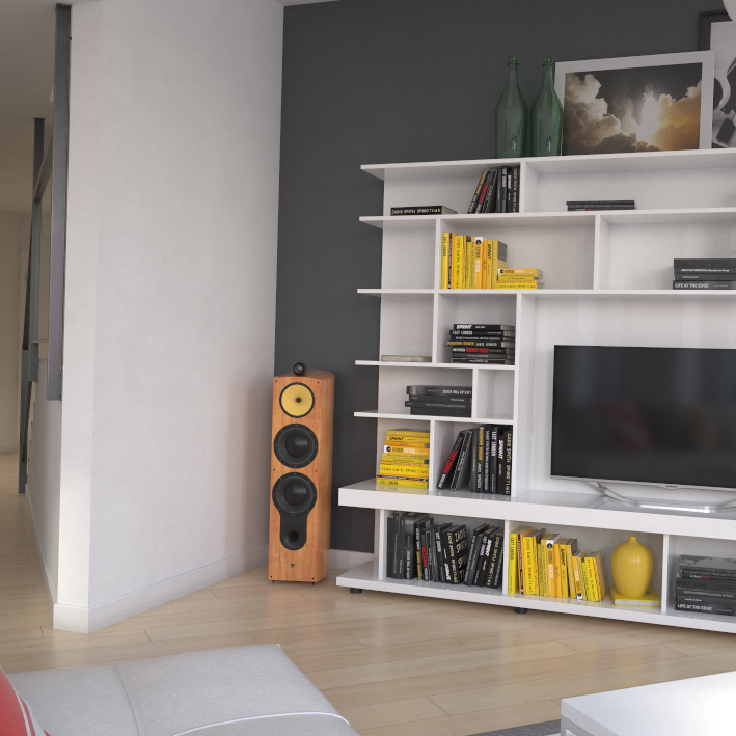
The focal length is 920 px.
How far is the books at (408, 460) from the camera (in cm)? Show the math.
Edges: (381, 458), (428, 461)
Real span ~ 23.2 cm
Apparent span = sqrt((428 - 381)**2 + (461 - 458)**2) = 47 px
Depth = focal length * real span / apparent span = 920 * 23.2 / 47 = 454.1 cm
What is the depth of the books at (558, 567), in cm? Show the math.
Edges: (557, 539), (560, 597)
Real span ~ 26.3 cm
Apparent span = sqrt((560 - 557)**2 + (597 - 539)**2) = 58 px
Depth = focal length * real span / apparent span = 920 * 26.3 / 58 = 417.2 cm
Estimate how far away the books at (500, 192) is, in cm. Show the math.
Edges: (502, 166), (499, 213)
Real span ~ 22.2 cm
Apparent span = sqrt((502 - 499)**2 + (213 - 166)**2) = 47 px
Depth = focal length * real span / apparent span = 920 * 22.2 / 47 = 434.6 cm
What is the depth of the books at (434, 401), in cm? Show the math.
Edges: (405, 399), (472, 401)
Real span ~ 32.4 cm
Apparent span = sqrt((472 - 405)**2 + (401 - 399)**2) = 67 px
Depth = focal length * real span / apparent span = 920 * 32.4 / 67 = 444.9 cm
